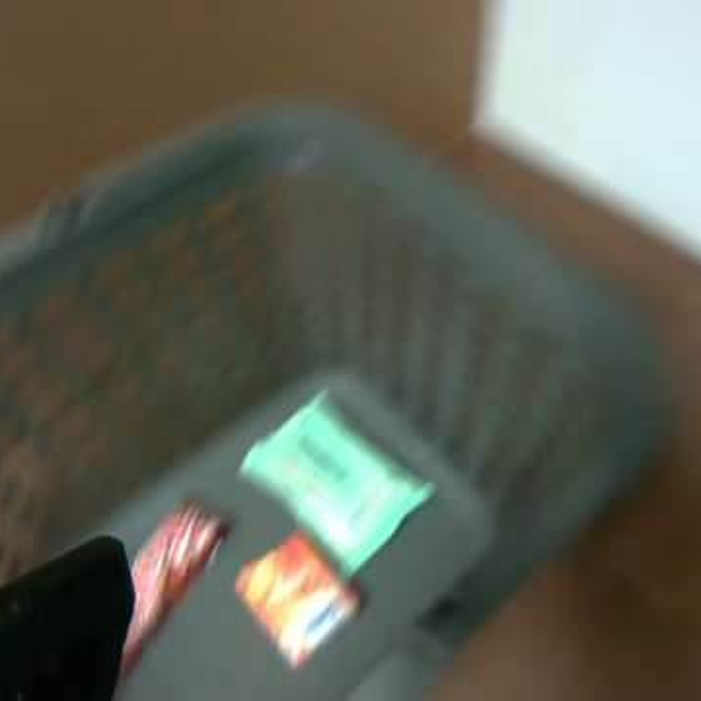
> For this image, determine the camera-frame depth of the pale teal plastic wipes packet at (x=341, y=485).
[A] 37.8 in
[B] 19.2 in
B
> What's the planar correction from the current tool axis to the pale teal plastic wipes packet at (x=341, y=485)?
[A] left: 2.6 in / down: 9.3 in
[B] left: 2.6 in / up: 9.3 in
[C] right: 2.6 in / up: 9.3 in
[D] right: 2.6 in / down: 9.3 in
A
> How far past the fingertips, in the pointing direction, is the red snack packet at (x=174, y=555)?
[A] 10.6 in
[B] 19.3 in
A
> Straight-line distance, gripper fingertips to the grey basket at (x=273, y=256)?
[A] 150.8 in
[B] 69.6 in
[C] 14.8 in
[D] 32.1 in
C
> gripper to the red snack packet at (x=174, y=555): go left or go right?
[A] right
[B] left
B
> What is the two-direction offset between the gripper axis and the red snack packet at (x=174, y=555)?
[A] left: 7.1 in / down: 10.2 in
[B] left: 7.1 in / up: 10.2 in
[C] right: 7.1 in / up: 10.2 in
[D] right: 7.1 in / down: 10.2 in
A
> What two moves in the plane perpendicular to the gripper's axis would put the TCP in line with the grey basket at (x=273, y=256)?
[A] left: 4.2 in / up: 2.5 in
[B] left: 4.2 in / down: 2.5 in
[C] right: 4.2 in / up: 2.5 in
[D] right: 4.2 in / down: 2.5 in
B
